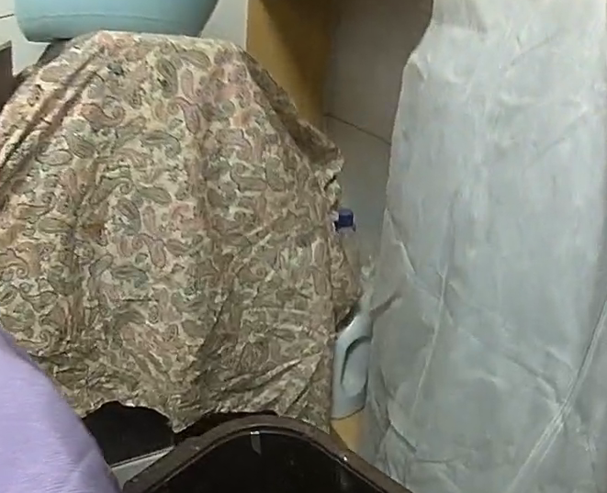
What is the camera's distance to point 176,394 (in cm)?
76.4

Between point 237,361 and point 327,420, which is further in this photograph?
point 327,420

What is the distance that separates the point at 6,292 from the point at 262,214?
1.160ft

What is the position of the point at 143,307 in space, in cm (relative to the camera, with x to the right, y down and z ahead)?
(-21.3, 7.3, 72.9)

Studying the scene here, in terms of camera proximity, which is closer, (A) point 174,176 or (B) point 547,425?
(B) point 547,425

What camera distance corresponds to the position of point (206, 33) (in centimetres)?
109.1

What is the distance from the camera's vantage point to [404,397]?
1.980 ft

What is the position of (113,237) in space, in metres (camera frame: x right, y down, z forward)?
(-0.239, -0.021, 0.688)

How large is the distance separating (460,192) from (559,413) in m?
0.215

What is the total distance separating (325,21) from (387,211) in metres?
0.677

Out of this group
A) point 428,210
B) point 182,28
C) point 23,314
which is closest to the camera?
point 428,210

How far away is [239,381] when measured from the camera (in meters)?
0.856

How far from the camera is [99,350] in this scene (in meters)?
0.736

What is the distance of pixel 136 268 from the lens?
2.328 ft

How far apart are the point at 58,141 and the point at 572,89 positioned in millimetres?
531

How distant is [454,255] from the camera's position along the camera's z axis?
1.666ft

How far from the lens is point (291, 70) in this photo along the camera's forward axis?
116.9 centimetres

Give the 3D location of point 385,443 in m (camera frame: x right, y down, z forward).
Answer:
(0.098, 0.237, 0.645)

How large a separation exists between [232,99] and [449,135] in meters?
0.307

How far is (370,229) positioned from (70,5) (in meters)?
0.722

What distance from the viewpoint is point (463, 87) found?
0.497 m

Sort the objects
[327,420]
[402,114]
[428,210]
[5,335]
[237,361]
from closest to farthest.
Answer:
[5,335] < [428,210] < [402,114] < [237,361] < [327,420]

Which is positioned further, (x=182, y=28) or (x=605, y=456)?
(x=182, y=28)
